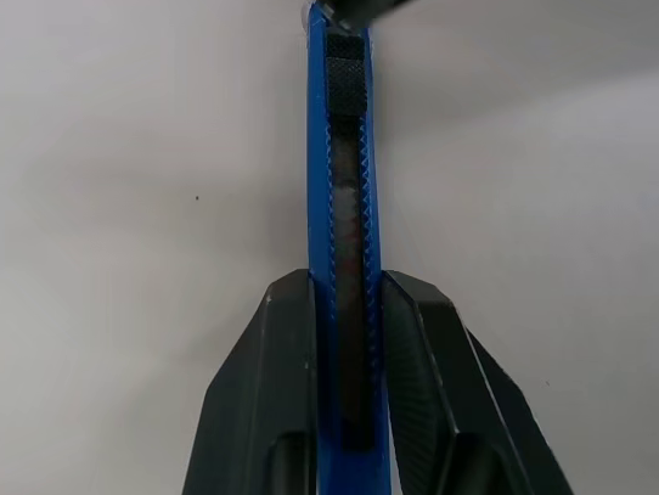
3D dist the surface at (167, 166) to the cutter near (345, 204) = 4 cm
depth reading for the cutter near (345, 204) = 10 cm
sensor-to-surface at (167, 166) distance = 10 cm
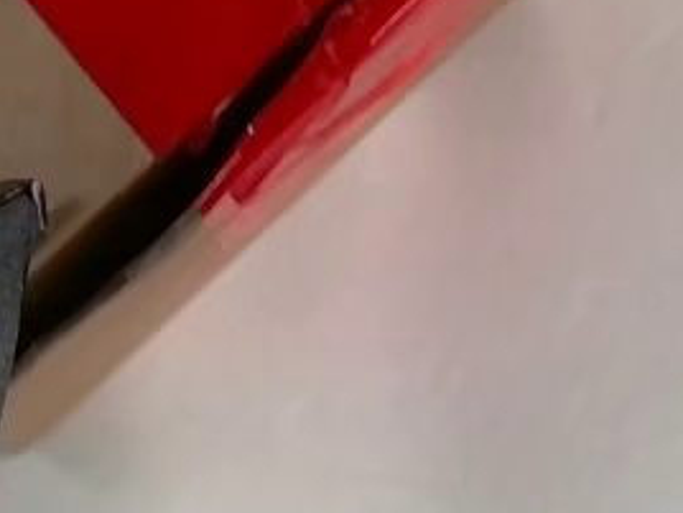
3D dist the surface at (523, 422) to the surface at (567, 26) = 6 cm
depth reading for the surface at (350, 88) = 11 cm
sensor-to-surface at (228, 481) distance = 15 cm
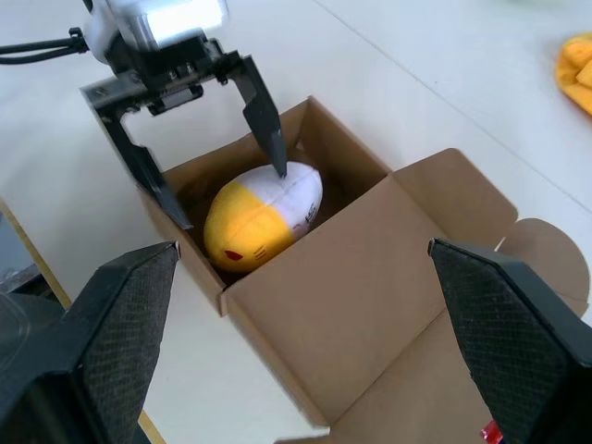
3D dist the box near (370, 288) to the surface at (479, 138) = 24 cm
depth reading for the surface at (496, 191) = 23 cm
sensor-to-box near (370, 288) distance = 21 cm
